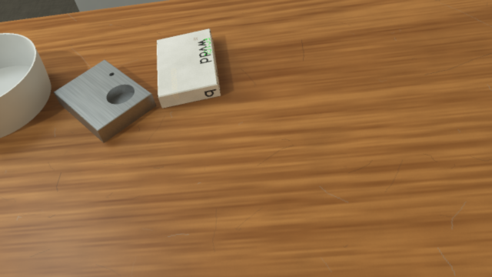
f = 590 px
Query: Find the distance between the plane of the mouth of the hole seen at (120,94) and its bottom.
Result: 0.009 metres
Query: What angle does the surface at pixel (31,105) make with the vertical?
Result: 5 deg
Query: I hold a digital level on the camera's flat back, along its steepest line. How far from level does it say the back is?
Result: 45 deg
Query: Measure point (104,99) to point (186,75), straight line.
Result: 0.072 metres
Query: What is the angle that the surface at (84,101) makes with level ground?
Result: 0 deg
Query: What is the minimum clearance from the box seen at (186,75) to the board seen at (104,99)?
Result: 0.005 metres
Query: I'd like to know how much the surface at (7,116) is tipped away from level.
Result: 86 deg
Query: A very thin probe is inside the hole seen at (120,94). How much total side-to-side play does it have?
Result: 0.025 metres
